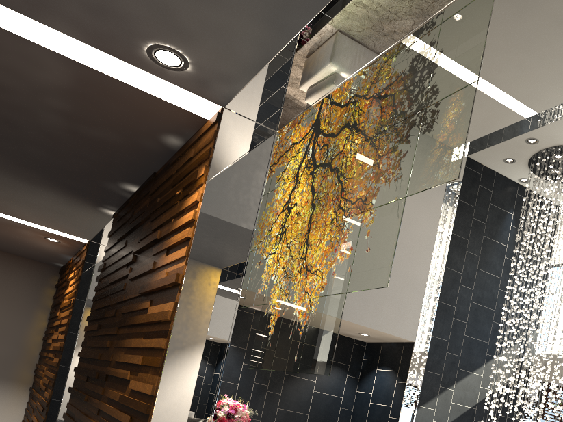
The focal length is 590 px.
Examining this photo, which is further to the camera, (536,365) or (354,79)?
(536,365)

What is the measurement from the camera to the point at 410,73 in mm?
4188

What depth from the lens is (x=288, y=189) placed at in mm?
5431

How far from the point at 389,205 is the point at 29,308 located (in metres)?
7.13

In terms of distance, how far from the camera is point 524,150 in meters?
9.33

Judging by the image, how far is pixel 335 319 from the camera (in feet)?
12.9

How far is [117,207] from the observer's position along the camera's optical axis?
541 centimetres

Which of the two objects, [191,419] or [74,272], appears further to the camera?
[74,272]

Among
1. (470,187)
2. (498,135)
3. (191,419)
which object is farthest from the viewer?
(470,187)

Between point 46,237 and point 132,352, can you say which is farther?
point 46,237

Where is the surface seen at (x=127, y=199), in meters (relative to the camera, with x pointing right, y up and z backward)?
(-1.27, 0.08, -5.10)

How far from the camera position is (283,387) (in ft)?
29.8

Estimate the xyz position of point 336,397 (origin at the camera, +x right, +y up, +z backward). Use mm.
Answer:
(911, -3046, -9457)

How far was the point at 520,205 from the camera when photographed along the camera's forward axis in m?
10.3

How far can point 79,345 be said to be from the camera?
263 inches

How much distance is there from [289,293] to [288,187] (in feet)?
3.69

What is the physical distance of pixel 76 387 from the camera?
4.94 metres

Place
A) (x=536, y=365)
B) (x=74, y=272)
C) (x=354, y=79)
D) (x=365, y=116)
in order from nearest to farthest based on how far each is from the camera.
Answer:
(x=365, y=116) → (x=354, y=79) → (x=74, y=272) → (x=536, y=365)

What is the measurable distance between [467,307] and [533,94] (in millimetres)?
3255

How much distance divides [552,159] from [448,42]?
627 cm

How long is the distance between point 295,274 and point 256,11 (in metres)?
2.57

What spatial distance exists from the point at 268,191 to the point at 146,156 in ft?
6.31

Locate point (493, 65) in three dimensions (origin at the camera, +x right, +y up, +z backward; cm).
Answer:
(256, 169, -771)
